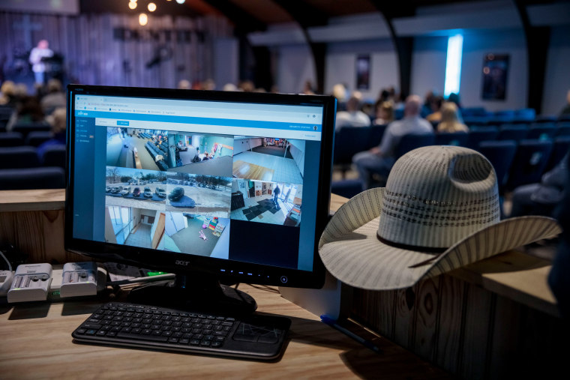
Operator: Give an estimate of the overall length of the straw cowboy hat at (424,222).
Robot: That's around 0.36 m.
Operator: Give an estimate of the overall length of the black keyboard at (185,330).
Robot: That's around 0.34 m.
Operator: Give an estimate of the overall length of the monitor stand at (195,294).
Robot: That's around 0.23 m.
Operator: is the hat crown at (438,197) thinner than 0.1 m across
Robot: no
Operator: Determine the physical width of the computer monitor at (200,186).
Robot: Looks like 0.46 m.
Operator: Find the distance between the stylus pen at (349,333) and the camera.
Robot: 1.43 m.
